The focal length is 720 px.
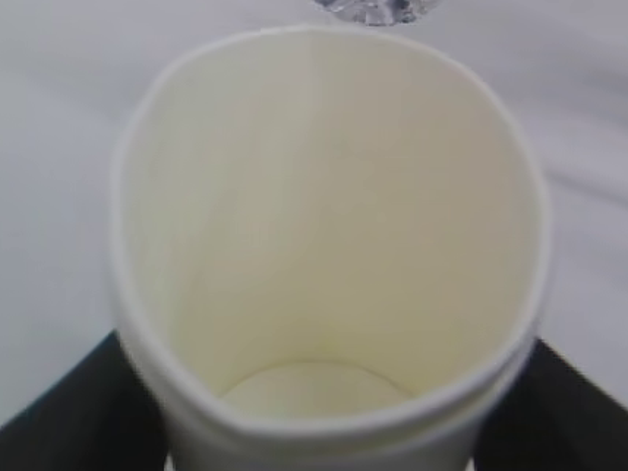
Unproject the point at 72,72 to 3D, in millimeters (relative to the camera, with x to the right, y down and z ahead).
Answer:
(-109, -73, 319)

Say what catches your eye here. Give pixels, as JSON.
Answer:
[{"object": "cup", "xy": [322, 288]}]

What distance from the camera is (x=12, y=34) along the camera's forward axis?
341 millimetres

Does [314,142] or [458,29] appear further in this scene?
[458,29]

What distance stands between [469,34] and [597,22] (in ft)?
0.340

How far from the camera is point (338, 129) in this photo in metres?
0.127

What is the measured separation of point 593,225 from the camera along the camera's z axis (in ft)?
0.912

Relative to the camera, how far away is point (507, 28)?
429mm

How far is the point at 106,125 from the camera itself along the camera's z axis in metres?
0.289

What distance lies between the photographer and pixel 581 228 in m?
0.275

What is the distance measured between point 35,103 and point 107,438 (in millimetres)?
238

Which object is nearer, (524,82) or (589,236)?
(589,236)

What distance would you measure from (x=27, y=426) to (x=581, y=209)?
0.807ft

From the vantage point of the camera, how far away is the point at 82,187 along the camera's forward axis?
255mm

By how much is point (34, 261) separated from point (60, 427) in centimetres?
15.1

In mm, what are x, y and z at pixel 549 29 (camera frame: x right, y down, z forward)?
(145, -126, 437)

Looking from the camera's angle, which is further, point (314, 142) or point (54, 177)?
point (54, 177)

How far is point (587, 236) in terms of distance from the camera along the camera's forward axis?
27.2 centimetres
